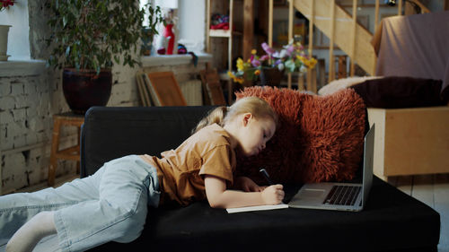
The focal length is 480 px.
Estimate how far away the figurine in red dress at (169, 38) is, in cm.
502.3
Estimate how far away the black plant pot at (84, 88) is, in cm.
306.6
